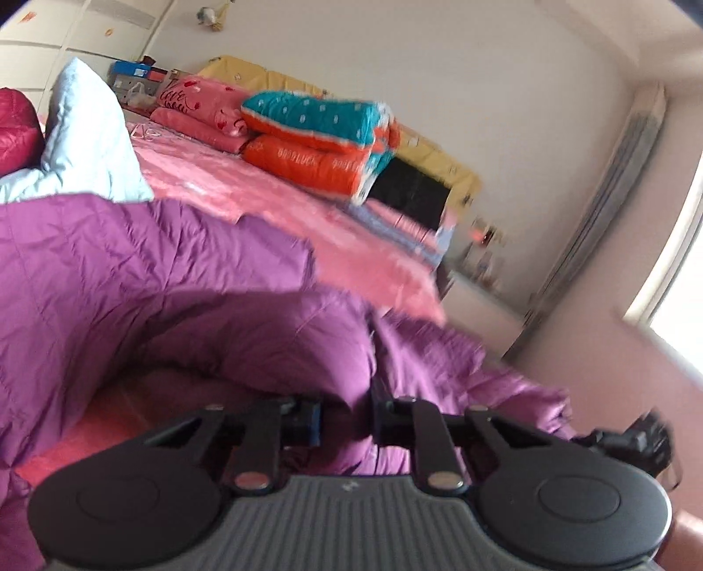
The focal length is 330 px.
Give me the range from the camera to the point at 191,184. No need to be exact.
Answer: The depth is 0.74 m.
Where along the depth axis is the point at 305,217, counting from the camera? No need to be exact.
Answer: It's about 1.06 m away.
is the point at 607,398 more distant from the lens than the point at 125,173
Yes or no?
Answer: yes
